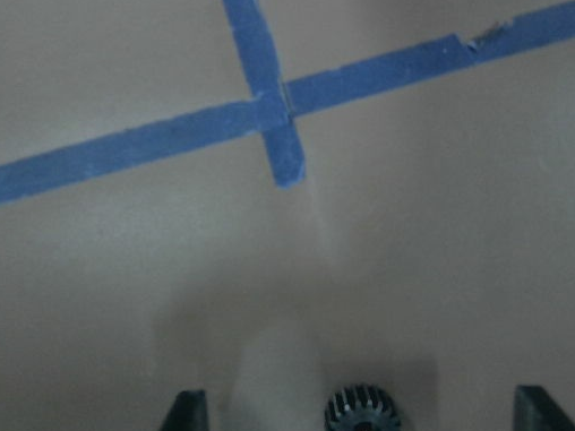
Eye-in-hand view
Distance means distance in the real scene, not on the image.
Q1. Based on this photo, what's the distance between pixel x=425, y=136 and pixel x=208, y=379? Reply in plain English.
A1. The distance from pixel x=425, y=136 to pixel x=208, y=379 is 0.095 meters.

Q2. How far away does pixel x=208, y=379 sit from the point where this was shot? Reply in plain English.
A2. Pixel x=208, y=379 lies at roughly 0.157 meters from the camera.

Q3. What's the distance to pixel x=344, y=263 from the camera position? Reply in plain English.
A3. Relative to the camera, pixel x=344, y=263 sits at a depth of 0.153 meters.

Q4. What distance is there between pixel x=135, y=328 and pixel x=299, y=259? Reply in plain English.
A4. Straight-line distance, pixel x=135, y=328 to pixel x=299, y=259: 0.051 meters.

Q5. I'd like the distance from the camera to pixel x=299, y=259. Reply in plain English.
A5. The camera sees pixel x=299, y=259 at a depth of 0.152 meters.

Q6. From the viewpoint of this shot, is pixel x=549, y=146 under 0.09 meters away? Answer yes or no.
A6. no

Q7. Roughly how far is pixel x=549, y=146 from pixel x=344, y=263 in the actual scene? Reply in plain English.
A7. The distance separating pixel x=549, y=146 and pixel x=344, y=263 is roughly 0.069 meters.

